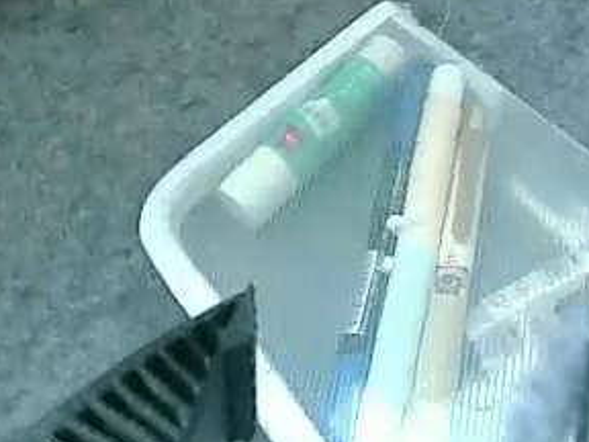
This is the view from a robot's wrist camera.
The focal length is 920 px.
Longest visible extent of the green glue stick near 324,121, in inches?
roughly 3.4 inches
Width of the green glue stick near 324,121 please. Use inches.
roughly 0.8 inches
